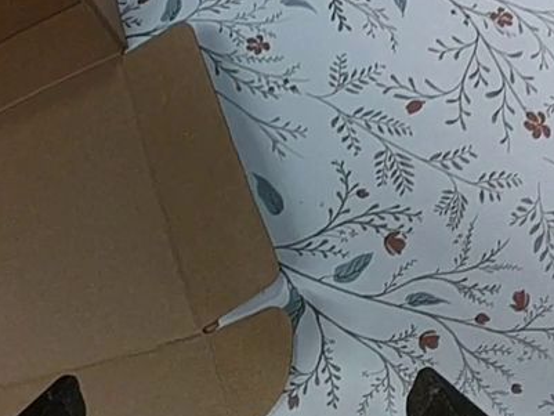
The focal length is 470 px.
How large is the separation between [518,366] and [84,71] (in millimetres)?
321

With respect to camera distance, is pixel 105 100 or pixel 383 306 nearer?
pixel 383 306

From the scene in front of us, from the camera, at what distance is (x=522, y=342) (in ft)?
0.767

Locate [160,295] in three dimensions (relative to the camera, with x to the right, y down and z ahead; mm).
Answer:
(-63, 49, 252)

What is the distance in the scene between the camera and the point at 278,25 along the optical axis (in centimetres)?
27.9

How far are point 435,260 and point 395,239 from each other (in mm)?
25

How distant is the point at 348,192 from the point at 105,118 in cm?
15.3

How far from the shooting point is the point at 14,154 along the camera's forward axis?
0.275 m

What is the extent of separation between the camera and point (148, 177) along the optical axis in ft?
0.867

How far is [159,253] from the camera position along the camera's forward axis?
0.256 meters

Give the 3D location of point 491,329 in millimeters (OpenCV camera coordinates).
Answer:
(118, 68, 237)

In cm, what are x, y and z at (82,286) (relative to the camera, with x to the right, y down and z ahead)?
(-11.2, 4.8, 25.6)

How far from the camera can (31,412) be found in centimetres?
7.5

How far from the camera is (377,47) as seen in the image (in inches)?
10.67

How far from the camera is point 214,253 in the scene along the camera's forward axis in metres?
0.243

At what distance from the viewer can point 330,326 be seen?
24.5 cm

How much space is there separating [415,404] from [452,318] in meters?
0.158

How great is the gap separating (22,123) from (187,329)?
0.174 m

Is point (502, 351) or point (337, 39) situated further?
point (337, 39)

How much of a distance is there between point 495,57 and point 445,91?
0.146 ft

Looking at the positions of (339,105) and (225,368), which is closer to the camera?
(225,368)
